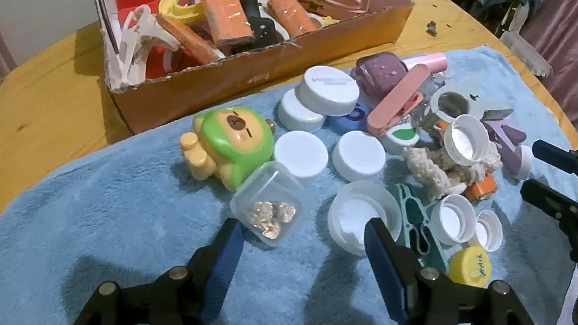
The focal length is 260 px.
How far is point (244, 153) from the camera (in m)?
0.117
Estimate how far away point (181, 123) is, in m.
0.149
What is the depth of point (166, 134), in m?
0.142
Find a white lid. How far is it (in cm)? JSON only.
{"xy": [327, 89], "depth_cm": 15.4}
